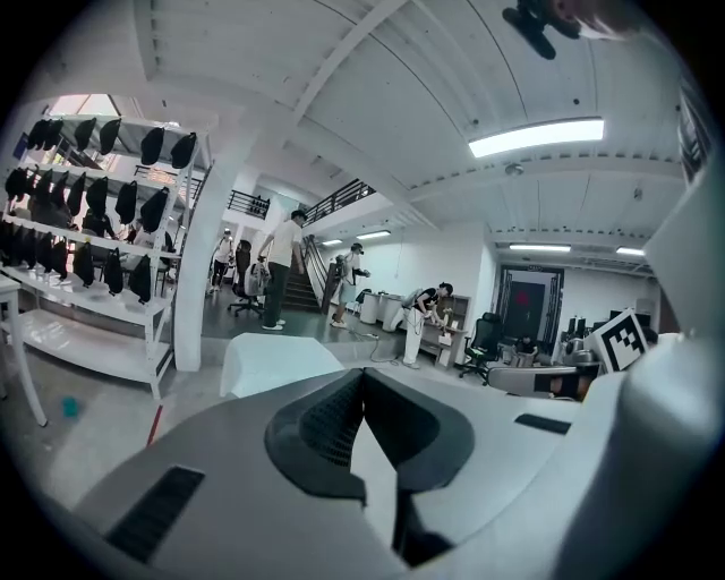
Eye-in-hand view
### Locate a white pillar with one point. Return JSON.
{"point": [205, 262]}

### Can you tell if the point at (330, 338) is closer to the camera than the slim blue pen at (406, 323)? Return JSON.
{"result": null}

### Is distance camera to the point at (463, 309) smaller than 4.2 ft? Return JSON.
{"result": false}

### If you stretched a string from the point at (231, 358) straight to the point at (448, 179), how long would it be? Measure in feet. Return JSON.
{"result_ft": 10.1}

